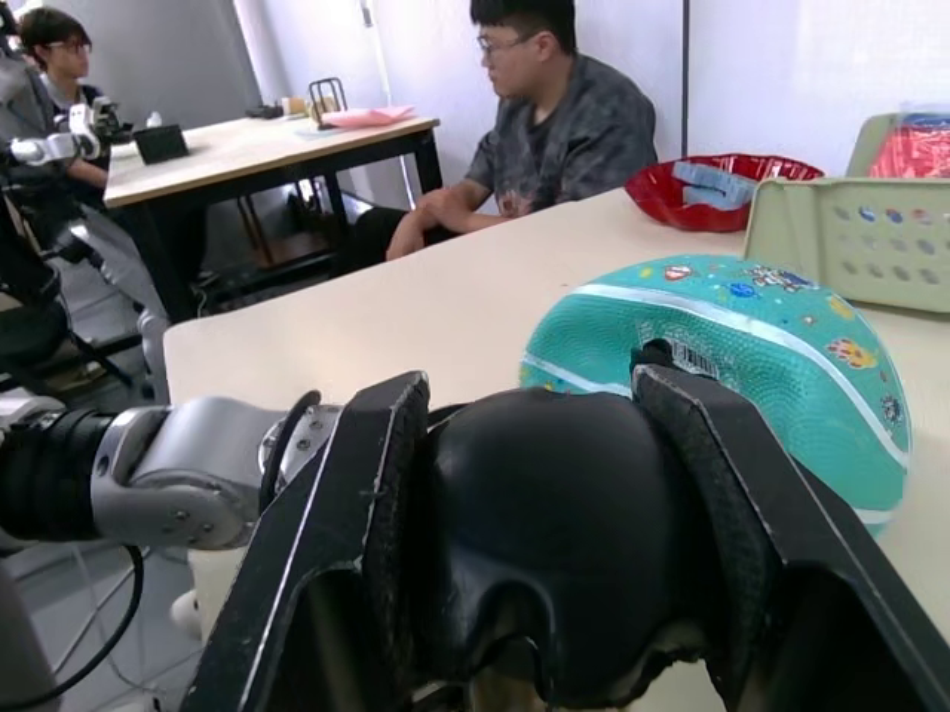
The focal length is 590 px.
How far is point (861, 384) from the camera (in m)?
0.227
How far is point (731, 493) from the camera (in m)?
0.065
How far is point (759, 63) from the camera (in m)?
0.827
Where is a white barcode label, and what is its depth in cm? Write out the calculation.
Pixel: (688, 356)
Endpoints: (672, 351), (719, 374)
Span in pixels = √((719 - 672)² + (374 - 351)²) = 52 px
True span ≈ 2.2 cm
Depth = focal length · true span / span in pixels = 590 · 2.2 / 52 = 25.0 cm
